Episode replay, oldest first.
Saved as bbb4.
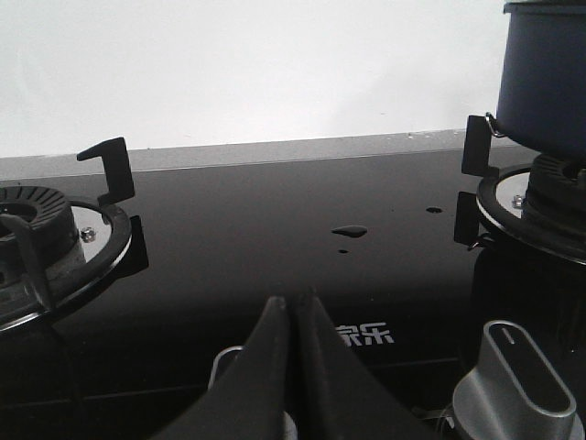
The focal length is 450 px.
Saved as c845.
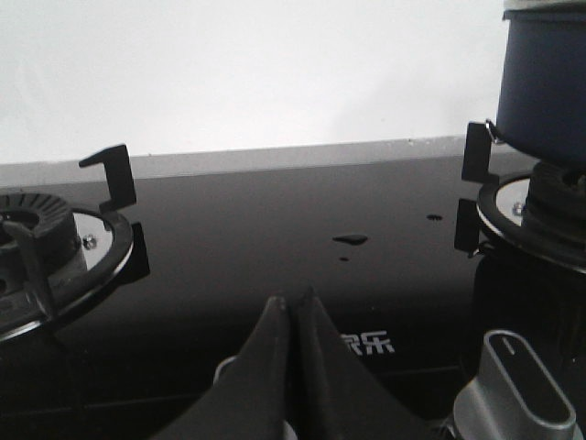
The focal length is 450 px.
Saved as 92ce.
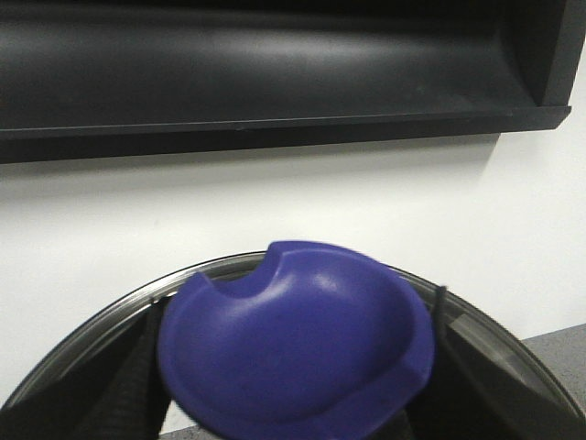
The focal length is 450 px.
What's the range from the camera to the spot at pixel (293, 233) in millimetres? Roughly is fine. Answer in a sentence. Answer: The distance between the lens and the spot at pixel (293, 233) is 450 mm.
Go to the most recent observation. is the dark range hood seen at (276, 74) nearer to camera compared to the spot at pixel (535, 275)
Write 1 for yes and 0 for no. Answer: 1
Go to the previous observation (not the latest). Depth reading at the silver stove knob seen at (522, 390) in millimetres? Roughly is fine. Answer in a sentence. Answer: Relative to the camera, the silver stove knob seen at (522, 390) sits at a depth of 153 mm.
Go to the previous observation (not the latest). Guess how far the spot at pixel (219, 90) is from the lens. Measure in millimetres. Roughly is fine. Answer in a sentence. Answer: The camera is separated from the spot at pixel (219, 90) by 524 mm.
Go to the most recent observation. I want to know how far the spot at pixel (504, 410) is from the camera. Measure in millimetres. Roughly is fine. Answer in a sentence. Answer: Judging by eye, the spot at pixel (504, 410) is 66 mm from the camera.
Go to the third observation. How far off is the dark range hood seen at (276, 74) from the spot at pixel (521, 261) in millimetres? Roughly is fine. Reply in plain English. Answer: Straight-line distance, the spot at pixel (521, 261) to the dark range hood seen at (276, 74): 404 mm.
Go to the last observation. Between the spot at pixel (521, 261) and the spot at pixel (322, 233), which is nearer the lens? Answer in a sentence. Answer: Of the spot at pixel (322, 233) and the spot at pixel (521, 261), nearest the camera position is the spot at pixel (322, 233).
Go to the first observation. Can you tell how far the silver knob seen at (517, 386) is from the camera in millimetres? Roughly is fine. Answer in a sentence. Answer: The silver knob seen at (517, 386) appears at a camera distance of 151 mm.
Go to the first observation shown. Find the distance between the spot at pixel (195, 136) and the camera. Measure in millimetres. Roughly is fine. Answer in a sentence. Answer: Along the camera's viewing axis, the spot at pixel (195, 136) is 542 mm out.
